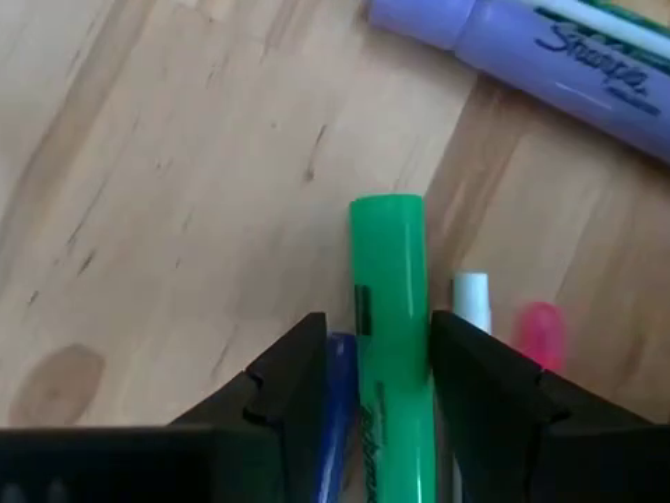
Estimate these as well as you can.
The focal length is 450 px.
Question: Poking the purple marker located at column 550, row 56 so it drifts toward the green marker located at column 385, row 215: right or left side, as the camera sees it?
Answer: right

Question: Picture this frame reflected across its horizontal center line. On which side of the purple marker located at column 550, row 56, right or left, does the green marker located at column 385, row 215 land?
Answer: left

Question: Going from the top of the image toward the bottom, which do you get to later: the green marker located at column 385, row 215 or the purple marker located at column 550, row 56?
Answer: the green marker

